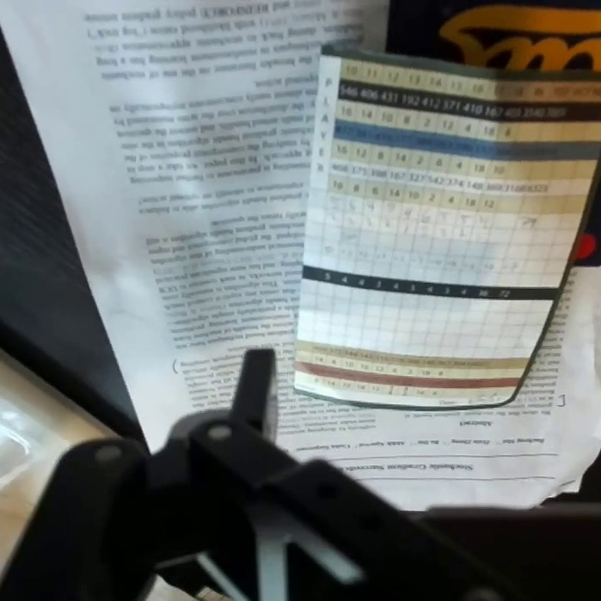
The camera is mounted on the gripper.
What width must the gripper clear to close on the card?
About 98 mm.
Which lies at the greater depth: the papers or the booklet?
The papers.
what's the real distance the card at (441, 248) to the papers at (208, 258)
About 88 mm.
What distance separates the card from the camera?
About 231 mm.
